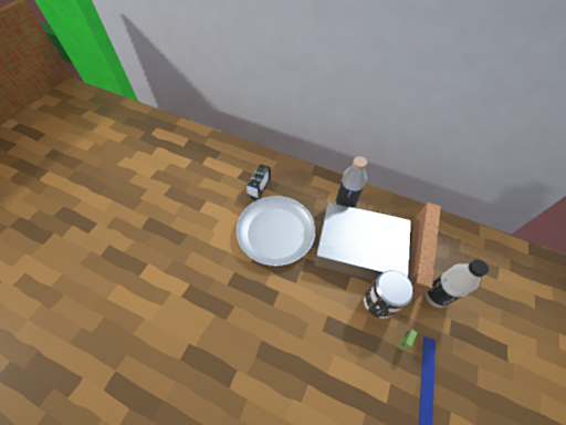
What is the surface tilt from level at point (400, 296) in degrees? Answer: 0
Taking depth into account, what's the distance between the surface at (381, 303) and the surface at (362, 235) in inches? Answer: 6.8
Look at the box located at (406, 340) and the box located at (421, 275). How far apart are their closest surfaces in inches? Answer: 3.5
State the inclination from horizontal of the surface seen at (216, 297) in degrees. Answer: 0
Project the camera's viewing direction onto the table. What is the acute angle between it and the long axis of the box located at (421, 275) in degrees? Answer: 19
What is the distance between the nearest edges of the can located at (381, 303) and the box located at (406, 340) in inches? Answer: 1.7
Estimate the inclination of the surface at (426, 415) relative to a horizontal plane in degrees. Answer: 2
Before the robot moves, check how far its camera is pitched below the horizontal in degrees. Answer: 58
